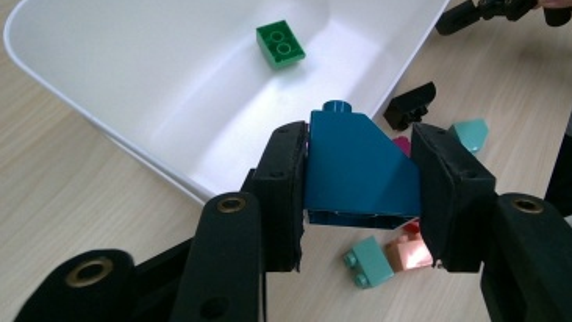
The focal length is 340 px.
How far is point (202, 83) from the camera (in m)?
0.32
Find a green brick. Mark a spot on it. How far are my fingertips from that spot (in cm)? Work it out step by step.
Where the fingertips would meet: at (360, 157), depth ≈ 11.4 cm
Green brick: at (280, 44), depth ≈ 32.8 cm
Forward = object depth - fingertip depth = 32.8 - 11.4 = 21.4 cm
Right of the fingertips ≈ -5.9 cm
Down from the fingertips ≈ -9.5 cm
Straight-line distance = √(forward² + right² + down²) = √(21.4² + (-5.9)² + (-9.5)²) = 24.1 cm
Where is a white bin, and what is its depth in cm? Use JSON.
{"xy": [117, 57], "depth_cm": 23.5}
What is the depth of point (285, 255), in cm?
7.9
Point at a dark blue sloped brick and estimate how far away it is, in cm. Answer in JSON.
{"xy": [355, 166], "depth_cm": 9.8}
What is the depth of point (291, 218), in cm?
7.7
